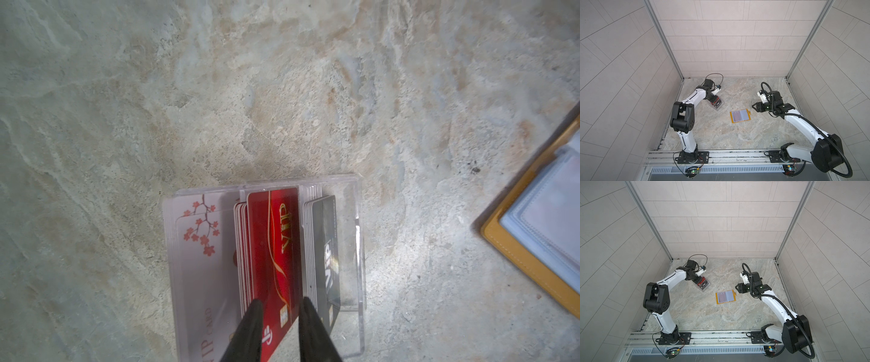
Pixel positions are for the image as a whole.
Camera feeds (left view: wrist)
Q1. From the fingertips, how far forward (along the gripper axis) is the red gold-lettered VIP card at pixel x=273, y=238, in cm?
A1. 3

